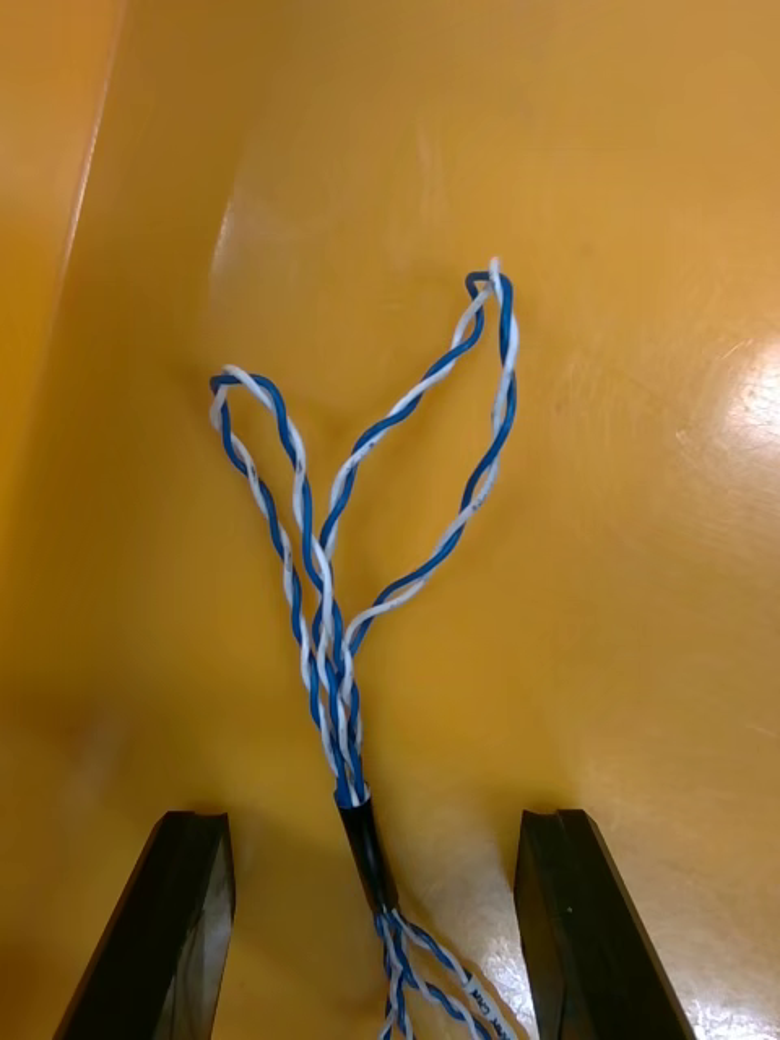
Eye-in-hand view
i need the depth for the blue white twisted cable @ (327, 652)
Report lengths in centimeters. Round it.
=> 9 cm, roughly.
